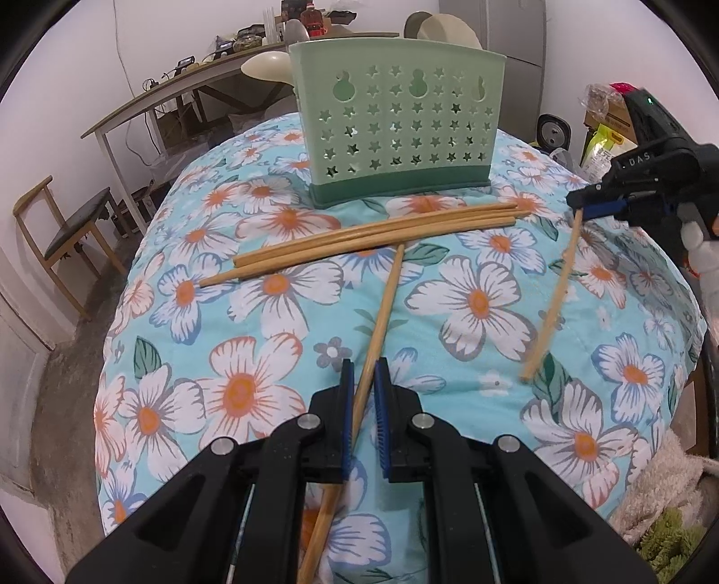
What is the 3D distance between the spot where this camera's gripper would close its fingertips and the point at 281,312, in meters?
0.06

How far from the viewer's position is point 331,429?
0.265 feet

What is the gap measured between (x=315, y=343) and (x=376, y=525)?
90 millimetres

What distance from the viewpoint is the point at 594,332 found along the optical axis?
0.405 ft

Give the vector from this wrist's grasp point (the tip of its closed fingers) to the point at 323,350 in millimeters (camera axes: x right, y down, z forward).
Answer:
(-17, -12, 3)

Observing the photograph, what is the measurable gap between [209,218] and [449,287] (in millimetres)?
197

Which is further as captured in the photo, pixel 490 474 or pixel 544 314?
pixel 544 314

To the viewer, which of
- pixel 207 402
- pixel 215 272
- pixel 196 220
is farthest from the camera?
pixel 196 220

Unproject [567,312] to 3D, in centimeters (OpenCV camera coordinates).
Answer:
(12.8, 0.6, 13.5)

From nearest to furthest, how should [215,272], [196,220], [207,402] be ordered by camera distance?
[207,402] < [215,272] < [196,220]

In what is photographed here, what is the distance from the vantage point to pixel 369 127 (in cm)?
18.5

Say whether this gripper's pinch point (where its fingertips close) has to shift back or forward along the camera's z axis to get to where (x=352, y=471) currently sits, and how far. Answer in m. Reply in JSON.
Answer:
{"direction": "back", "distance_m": 0.035}

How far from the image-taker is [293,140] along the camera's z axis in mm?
319

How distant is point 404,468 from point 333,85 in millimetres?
220

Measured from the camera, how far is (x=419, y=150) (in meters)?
0.21

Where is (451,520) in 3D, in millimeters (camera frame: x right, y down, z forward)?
(20, 47, 44)

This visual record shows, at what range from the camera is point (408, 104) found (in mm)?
175

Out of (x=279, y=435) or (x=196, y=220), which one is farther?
(x=196, y=220)

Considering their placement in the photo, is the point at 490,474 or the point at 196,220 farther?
the point at 196,220

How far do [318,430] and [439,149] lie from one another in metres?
0.24

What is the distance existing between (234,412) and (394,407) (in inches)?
3.01

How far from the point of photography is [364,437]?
0.10 m

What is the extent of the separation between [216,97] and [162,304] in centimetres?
194.0

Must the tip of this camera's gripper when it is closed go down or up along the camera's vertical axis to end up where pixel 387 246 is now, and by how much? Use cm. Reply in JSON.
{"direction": "up", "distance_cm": 7.2}

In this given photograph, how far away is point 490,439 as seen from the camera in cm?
9.9

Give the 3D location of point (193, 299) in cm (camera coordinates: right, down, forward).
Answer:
(-10.7, -0.2, 15.6)

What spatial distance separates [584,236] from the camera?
0.591 feet
